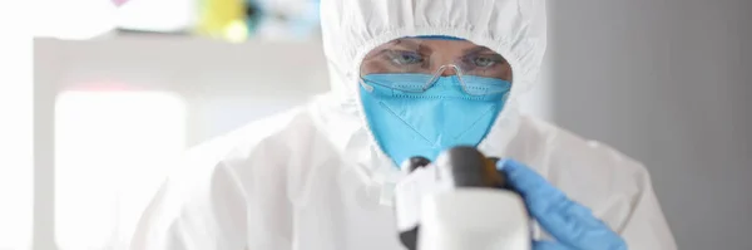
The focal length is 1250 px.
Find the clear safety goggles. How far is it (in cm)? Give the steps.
Pixel: (435, 65)
Opposite edges: (362, 63), (510, 69)
Apparent size = sqrt((510 - 362)^2 + (69 - 63)^2) = 148 px
Physical size ≈ 13.5 cm
Depth = focal length * physical size / apparent size = 1250 * 13.5 / 148 = 114.0 cm
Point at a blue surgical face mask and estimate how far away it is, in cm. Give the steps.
Pixel: (430, 112)
Opposite edges: (366, 117), (503, 106)
Apparent size = sqrt((503 - 366)^2 + (117 - 106)^2) = 137 px
Physical size ≈ 12.5 cm
Depth = focal length * physical size / apparent size = 1250 * 12.5 / 137 = 114.1 cm
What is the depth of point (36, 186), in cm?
129.2
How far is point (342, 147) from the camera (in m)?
1.205
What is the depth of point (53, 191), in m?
1.298
